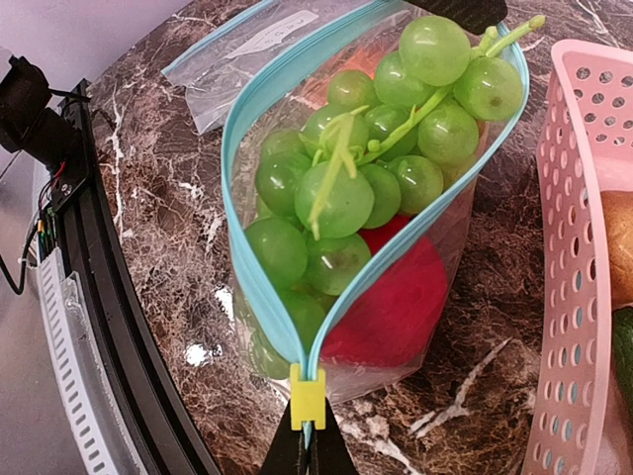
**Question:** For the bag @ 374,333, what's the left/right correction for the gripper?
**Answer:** 2.0 cm right.

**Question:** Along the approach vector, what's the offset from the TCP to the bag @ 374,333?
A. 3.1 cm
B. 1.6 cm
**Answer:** B

